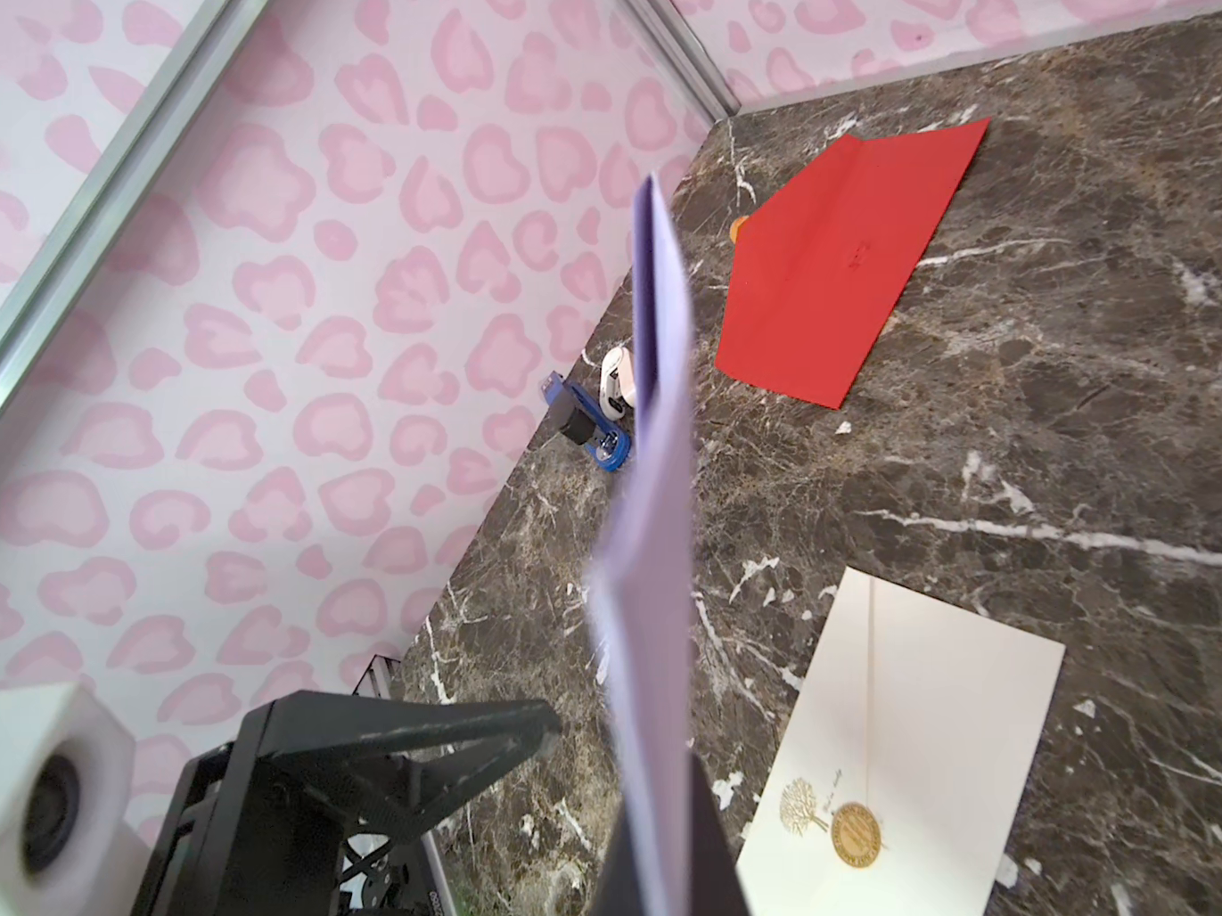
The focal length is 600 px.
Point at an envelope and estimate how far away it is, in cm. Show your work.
Position in the image: (949, 692)
Endpoints: (776, 760), (1007, 837)
Span in pixels = sqrt((1007 - 776)^2 + (837 - 760)^2) = 243 px
Physical span ≈ 10.9 cm
Distance = focal length * physical span / span in pixels = 600 * 10.9 / 243 = 26.9 cm
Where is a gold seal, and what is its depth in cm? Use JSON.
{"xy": [855, 833], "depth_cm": 28.6}
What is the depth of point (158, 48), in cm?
46.4
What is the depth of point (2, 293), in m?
0.457
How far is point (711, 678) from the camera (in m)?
0.376
